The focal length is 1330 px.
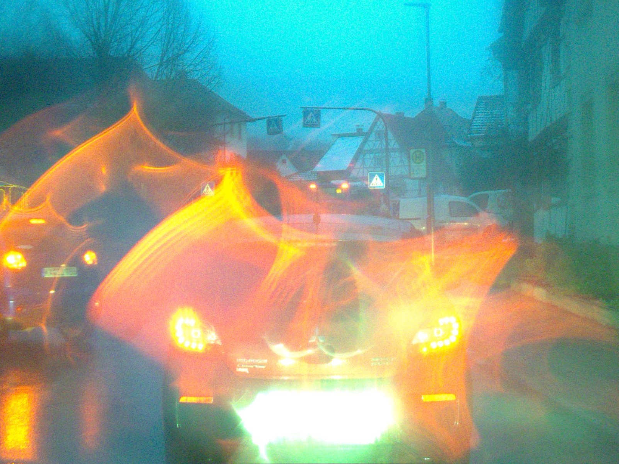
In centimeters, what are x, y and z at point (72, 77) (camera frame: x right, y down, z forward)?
(-644, -418, 3612)

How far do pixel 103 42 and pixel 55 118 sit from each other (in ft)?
46.8

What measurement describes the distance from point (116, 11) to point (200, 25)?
290cm

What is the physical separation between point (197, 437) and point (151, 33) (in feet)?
131

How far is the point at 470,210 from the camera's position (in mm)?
44820

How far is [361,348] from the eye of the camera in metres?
6.38

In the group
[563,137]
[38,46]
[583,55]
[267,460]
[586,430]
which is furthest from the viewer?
[38,46]

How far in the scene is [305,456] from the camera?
20.6 ft

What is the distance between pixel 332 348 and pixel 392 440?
20.4 inches

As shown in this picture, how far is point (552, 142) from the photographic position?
28561 millimetres

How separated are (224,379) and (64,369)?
803 centimetres

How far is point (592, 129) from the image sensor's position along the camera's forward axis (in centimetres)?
2034

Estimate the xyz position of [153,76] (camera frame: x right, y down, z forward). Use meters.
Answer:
(-5.17, -5.12, 44.09)

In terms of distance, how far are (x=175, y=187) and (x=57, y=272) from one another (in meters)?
56.3

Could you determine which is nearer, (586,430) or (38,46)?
(586,430)

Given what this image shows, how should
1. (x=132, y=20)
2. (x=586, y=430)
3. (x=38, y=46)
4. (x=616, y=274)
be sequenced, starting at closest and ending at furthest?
(x=586, y=430), (x=616, y=274), (x=38, y=46), (x=132, y=20)

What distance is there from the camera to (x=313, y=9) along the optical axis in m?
6.38

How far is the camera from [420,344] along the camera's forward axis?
643cm

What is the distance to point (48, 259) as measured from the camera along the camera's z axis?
14.1 metres

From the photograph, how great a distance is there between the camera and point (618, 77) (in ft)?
58.0

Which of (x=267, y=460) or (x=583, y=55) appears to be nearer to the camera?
(x=267, y=460)

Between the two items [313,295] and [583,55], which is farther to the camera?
[583,55]

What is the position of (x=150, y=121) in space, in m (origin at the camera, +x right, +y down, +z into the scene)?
(-5.40, -3.72, 45.17)
